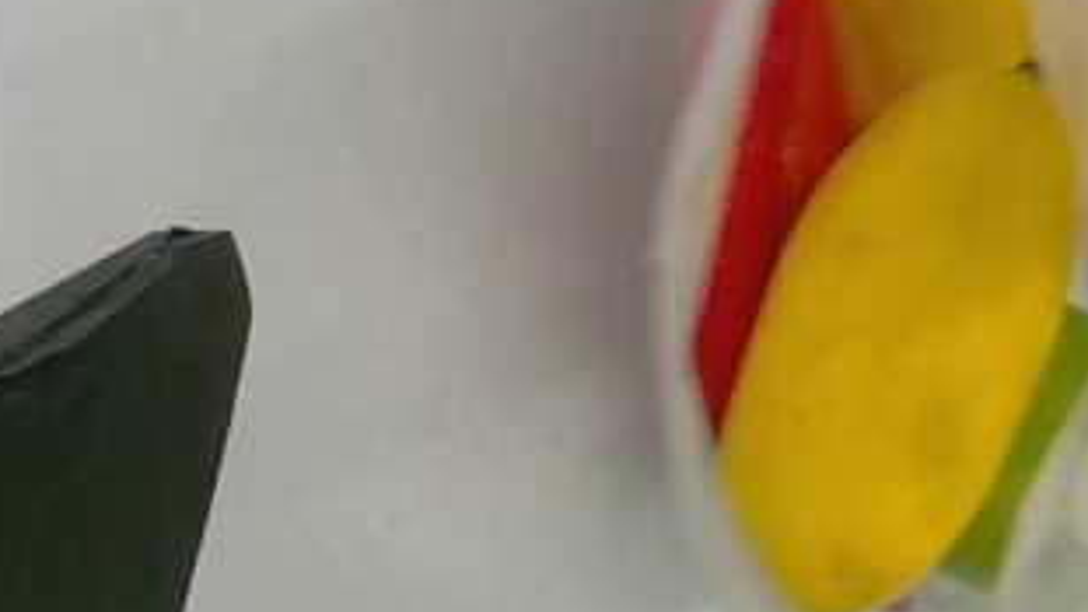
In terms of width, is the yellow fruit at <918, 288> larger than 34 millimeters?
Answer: yep
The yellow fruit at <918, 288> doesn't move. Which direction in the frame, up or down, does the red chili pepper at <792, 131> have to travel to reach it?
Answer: down
